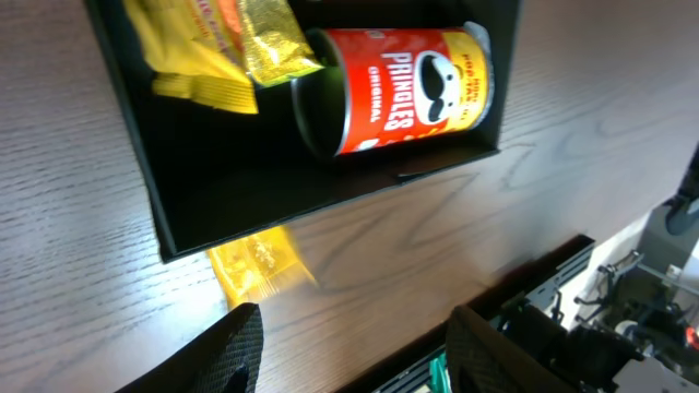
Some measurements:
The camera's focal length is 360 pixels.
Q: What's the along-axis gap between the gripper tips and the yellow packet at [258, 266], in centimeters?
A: 14.3
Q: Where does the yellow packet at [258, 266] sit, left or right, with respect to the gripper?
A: left
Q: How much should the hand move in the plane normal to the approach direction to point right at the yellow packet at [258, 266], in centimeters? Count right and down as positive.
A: [-6.9, 9.1]
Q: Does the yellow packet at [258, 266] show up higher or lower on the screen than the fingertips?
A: higher
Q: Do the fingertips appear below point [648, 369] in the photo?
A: no
